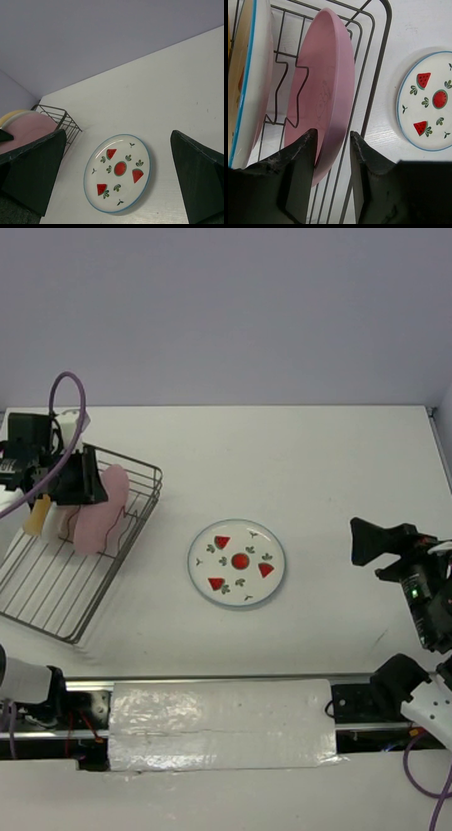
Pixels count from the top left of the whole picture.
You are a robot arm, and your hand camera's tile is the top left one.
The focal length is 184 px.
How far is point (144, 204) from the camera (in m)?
0.406
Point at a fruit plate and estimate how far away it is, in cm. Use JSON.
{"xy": [118, 172], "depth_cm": 48.1}
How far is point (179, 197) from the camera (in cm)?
37.9
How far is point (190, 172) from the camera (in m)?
0.106
